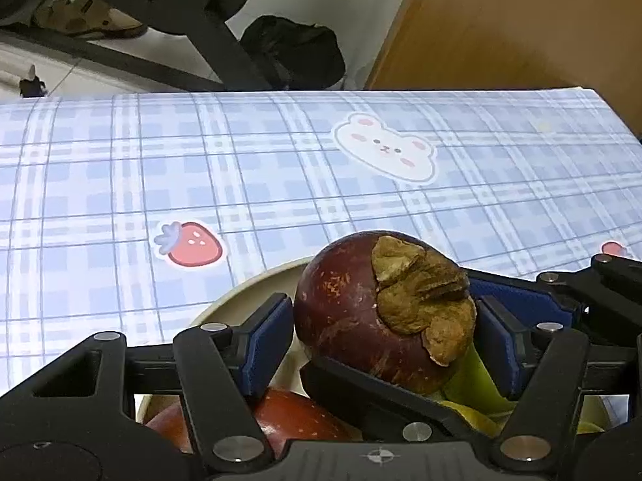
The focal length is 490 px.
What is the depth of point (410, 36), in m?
0.46
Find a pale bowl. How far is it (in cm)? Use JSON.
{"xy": [254, 284], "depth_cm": 17.2}
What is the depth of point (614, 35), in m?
0.43
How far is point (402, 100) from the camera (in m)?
0.34
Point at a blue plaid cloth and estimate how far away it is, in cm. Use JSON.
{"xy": [65, 206], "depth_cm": 19.0}
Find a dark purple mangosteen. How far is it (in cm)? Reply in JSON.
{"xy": [371, 304], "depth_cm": 13.2}
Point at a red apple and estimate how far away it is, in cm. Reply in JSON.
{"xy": [287, 414], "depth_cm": 10.6}
